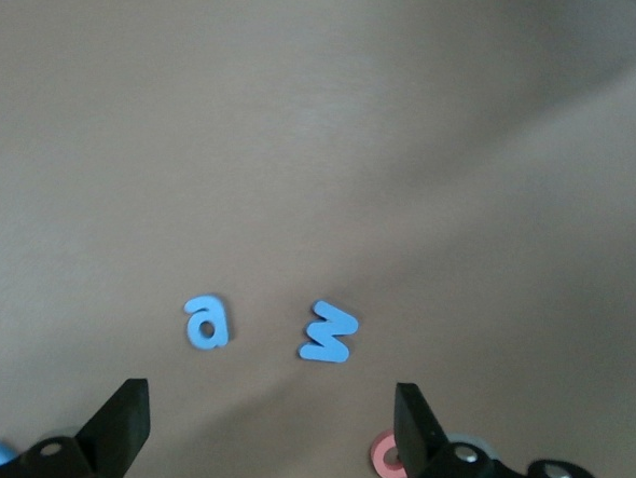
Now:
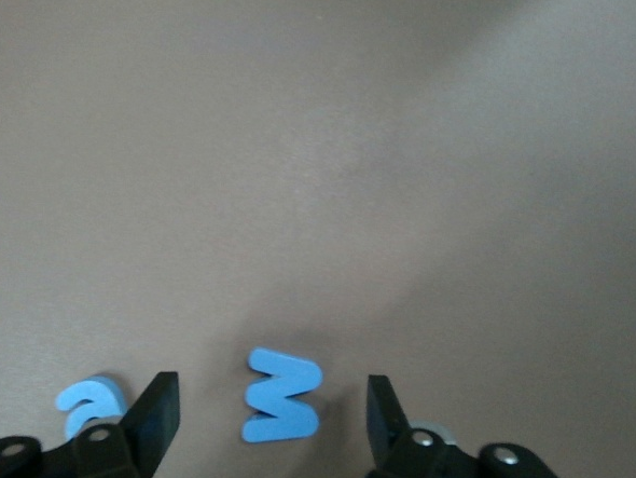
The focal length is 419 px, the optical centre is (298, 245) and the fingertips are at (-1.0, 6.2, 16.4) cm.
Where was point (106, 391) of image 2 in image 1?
[218, 305]
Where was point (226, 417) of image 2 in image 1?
[290, 339]
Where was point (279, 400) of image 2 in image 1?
[328, 336]
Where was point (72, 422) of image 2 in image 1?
[193, 321]
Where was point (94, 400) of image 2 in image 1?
[209, 309]
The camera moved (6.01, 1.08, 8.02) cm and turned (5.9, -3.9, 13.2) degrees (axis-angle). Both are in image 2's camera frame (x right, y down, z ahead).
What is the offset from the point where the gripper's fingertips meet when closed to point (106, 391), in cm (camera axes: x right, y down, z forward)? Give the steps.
Same point in image 1: (218, 305)
Lens distortion: small
Corrected for the turn = (218, 305) rotated by (-5.9, 3.9, -13.2) degrees = (266, 362)
Shift in x = 266 - 106 = 160 px
Pixels from centre = 266 - 298 = -32 px
Depth = (focal length * move right - pixels from centre * move ahead) / shift = (419 * 6.01 - (-32) * 8.02) / 160 = (2518.19 - (-256.64)) / 160 = 2774.83 / 160 = 17.3 cm
Right of the camera = (x - centre x) * depth / focal length = (106 - 298) * 17.3 / 419 = -7.9 cm
Down from the camera = (y - centre y) * depth / focal length = (391 - 245) * 17.3 / 419 = 6.0 cm
Offset = (right, down, depth) - fingertips = (-7.9, 6.0, 17.3) - (-1.0, 6.2, 16.4) = (-6.9, -0.2, 0.9) cm
Between the fingers? no
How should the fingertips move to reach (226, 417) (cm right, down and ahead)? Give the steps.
Same point in image 1: (290, 339)
Lens distortion: small
Corrected for the turn = (290, 339) rotated by (-5.9, 3.9, -13.2) degrees = (346, 382)
Shift in x = 346 - 226 = 120 px
Pixels from centre = 346 - 298 = 48 px
Depth = (focal length * move right - pixels from centre * move ahead) / shift = (419 * 6.01 - 48 * 8.02) / 120 = (2518.19 - 384.96) / 120 = 2133.23 / 120 = 17.8 cm
Right of the camera = (x - centre x) * depth / focal length = (226 - 298) * 17.8 / 419 = -3.1 cm
Down from the camera = (y - centre y) * depth / focal length = (417 - 245) * 17.8 / 419 = 7.3 cm
Offset = (right, down, depth) - fingertips = (-3.1, 7.3, 17.8) - (-1.0, 6.2, 16.4) = (-2.1, 1.1, 1.4) cm
Between the fingers? maybe
